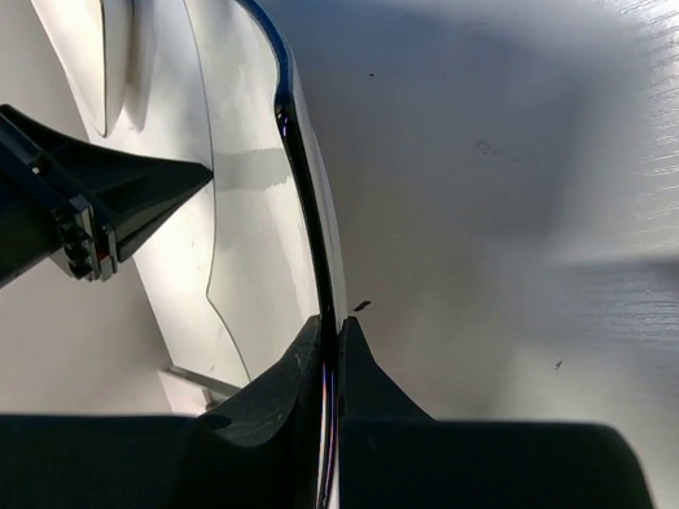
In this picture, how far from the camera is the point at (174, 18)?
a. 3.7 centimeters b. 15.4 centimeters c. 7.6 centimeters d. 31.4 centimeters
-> d
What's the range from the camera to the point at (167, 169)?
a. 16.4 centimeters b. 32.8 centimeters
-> b
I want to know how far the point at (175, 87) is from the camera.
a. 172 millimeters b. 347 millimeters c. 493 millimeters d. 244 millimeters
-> b
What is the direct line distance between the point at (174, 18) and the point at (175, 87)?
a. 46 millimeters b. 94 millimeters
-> a
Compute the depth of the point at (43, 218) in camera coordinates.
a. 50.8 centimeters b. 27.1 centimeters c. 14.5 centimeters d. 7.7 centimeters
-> b
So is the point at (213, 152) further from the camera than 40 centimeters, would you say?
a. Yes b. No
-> b
